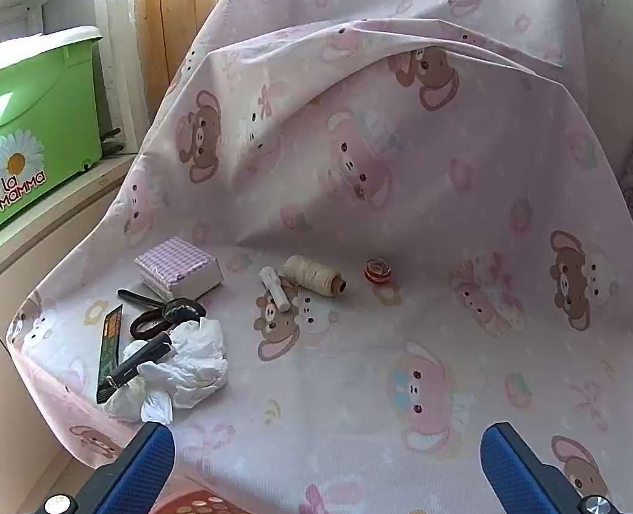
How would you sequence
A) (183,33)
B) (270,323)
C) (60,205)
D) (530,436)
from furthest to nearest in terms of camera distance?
(183,33), (60,205), (270,323), (530,436)

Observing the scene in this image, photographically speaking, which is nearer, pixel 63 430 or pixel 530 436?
pixel 530 436

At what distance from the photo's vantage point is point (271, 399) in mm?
226

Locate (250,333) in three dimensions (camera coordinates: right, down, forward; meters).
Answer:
(-0.051, 0.057, 0.278)

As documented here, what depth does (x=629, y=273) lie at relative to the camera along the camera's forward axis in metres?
0.249

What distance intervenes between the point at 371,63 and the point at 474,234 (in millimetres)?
160

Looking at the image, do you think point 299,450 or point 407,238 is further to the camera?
point 407,238

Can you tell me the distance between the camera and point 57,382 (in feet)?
0.789

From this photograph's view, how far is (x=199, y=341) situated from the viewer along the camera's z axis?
0.802 feet

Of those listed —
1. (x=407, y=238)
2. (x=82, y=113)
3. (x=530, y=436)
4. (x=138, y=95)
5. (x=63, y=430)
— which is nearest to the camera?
(x=530, y=436)

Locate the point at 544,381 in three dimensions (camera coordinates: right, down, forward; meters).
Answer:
(0.166, 0.085, 0.224)

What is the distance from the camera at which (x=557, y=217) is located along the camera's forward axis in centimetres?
27.3

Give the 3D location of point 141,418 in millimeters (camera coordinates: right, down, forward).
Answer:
(-116, 101, 209)

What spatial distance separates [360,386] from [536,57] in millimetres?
337

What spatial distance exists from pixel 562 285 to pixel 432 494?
22.8 cm

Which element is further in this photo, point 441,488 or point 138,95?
point 138,95

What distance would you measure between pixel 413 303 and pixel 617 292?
199 millimetres

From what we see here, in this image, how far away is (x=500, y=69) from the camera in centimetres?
22.3

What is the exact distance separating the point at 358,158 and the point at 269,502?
250mm

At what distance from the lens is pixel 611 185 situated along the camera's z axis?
0.238m

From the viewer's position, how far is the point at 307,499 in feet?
0.549

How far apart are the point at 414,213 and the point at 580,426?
21.1cm

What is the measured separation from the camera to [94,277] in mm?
339
